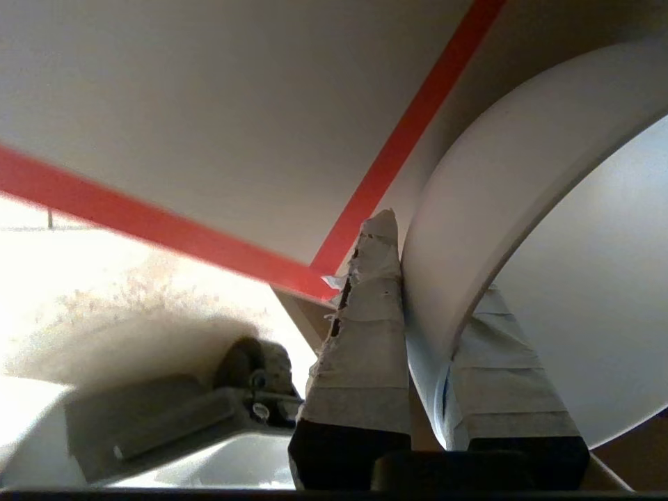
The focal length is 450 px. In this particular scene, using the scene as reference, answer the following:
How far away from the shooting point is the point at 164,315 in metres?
0.699

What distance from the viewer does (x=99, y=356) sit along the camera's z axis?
0.682 m

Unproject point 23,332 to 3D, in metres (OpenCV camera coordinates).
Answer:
(-0.402, 0.108, 0.620)

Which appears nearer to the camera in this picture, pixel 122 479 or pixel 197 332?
pixel 122 479

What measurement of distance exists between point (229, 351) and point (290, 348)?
4.77 inches

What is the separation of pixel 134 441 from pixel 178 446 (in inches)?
2.00

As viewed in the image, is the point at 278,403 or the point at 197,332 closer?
the point at 278,403

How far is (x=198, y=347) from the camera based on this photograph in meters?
0.753

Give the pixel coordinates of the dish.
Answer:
(625, 264)

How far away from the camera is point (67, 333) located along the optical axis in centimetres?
64.6

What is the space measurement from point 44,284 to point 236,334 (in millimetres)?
284

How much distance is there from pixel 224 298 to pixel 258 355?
0.108 m

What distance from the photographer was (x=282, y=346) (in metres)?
0.750

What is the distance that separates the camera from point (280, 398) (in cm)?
62.2

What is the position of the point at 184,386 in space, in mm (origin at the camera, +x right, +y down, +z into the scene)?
(-222, 204, 695)

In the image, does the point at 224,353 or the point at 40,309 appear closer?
the point at 40,309

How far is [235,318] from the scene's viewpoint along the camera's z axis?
2.491 feet

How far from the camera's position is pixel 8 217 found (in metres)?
0.552
